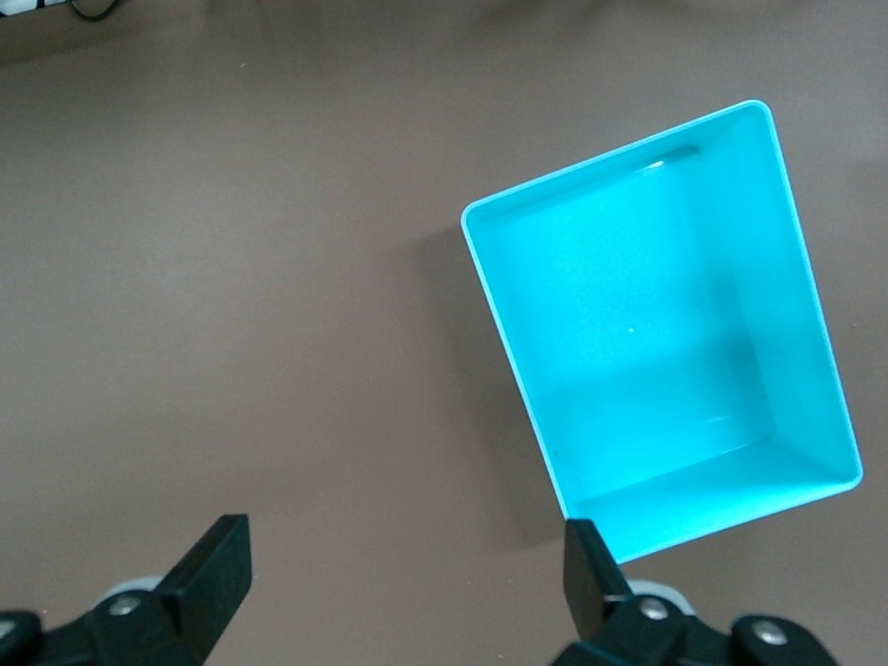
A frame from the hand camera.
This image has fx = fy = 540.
| fingers to the turquoise bin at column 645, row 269 forward along the tool axis (cm) | 35.4 |
| L/R of the turquoise bin w.r.t. gripper | right |
